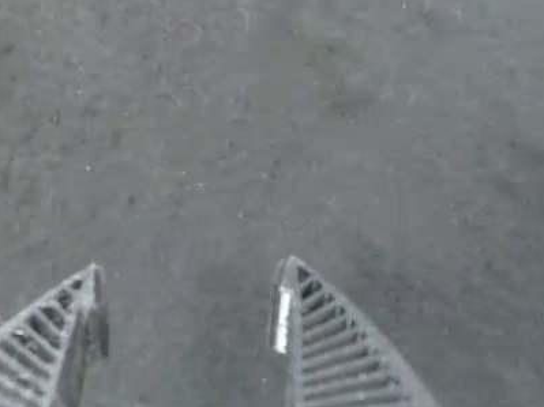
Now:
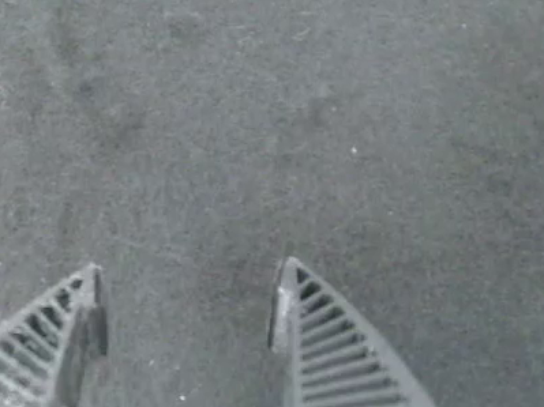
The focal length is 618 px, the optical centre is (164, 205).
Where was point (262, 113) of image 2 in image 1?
[495, 135]
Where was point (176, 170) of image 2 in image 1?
[396, 159]
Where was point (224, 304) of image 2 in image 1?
[410, 303]
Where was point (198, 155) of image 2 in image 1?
[422, 153]
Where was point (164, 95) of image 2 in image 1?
[404, 83]
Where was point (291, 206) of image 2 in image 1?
[499, 234]
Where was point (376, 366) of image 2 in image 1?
on the gripper
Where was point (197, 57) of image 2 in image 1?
[446, 57]
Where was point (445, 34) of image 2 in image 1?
out of view
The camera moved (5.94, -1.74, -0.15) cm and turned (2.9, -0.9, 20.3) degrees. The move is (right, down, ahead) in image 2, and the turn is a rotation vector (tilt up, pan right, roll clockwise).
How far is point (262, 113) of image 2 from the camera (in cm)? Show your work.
In image 1: (495, 135)
Lens distortion: small
Without the rotation = (495, 135) rotated by (-2.9, 0.9, -20.3) degrees = (465, 54)
Disparity in x = 465 - 262 = 203 px
Pixels from centre = 465 - 164 = 301 px
Depth = (focal length · move right - pixels from centre · move ahead) / disparity = (618 · 5.94 - 301 · (-0.15)) / 203 = (3670.92 - (-45.15)) / 203 = 3716.07 / 203 = 18.3 cm
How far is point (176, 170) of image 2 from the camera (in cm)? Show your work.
In image 1: (396, 159)
Lens distortion: small
Without the rotation = (396, 159) rotated by (-2.9, 0.9, -20.3) degrees = (381, 110)
Disparity in x = 381 - 176 = 205 px
Pixels from centre = 381 - 164 = 217 px
Depth = (focal length · move right - pixels from centre · move ahead) / disparity = (618 · 5.94 - 217 · (-0.15)) / 205 = (3670.92 - (-32.55)) / 205 = 3703.47 / 205 = 18.1 cm
